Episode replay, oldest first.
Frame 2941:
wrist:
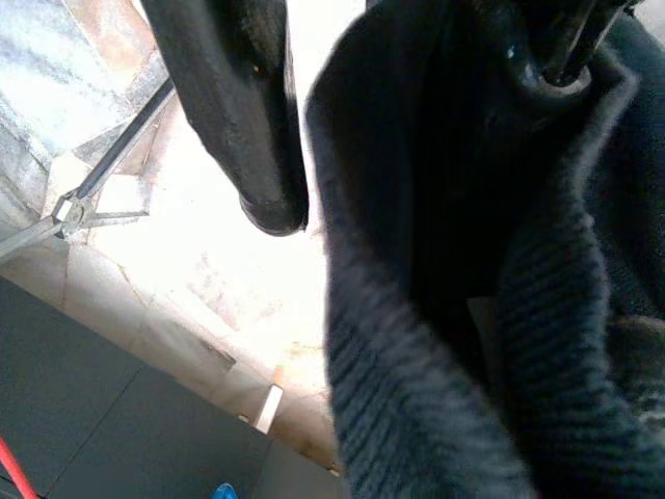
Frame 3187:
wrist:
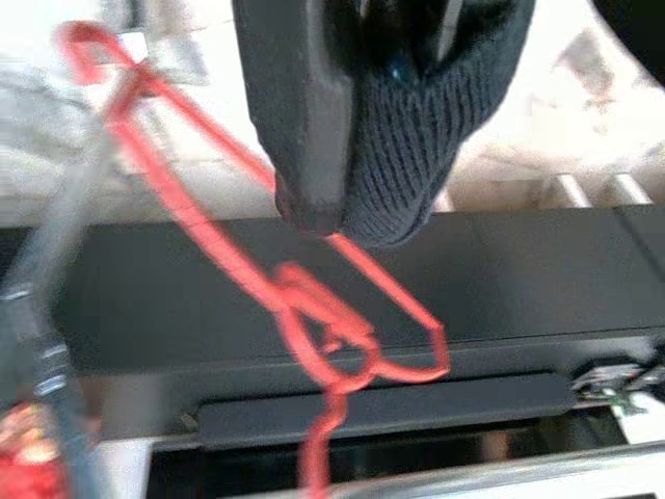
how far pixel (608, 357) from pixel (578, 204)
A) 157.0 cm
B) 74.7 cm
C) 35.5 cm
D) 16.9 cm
C)
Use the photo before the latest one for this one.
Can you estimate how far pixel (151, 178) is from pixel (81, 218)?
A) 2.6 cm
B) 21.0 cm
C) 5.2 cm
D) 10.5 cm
B)
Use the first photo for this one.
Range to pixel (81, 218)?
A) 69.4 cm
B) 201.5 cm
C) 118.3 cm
A)
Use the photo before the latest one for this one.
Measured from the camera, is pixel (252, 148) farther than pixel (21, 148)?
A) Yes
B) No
B)
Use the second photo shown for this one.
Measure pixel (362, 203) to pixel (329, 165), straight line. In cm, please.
1.0 cm
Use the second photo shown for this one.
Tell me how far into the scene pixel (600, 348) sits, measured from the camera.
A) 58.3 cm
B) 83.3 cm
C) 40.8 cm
B)
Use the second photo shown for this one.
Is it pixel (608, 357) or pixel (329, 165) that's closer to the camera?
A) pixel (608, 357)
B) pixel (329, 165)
B)
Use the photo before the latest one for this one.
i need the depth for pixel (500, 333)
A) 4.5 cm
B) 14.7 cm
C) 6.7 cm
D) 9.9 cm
C)
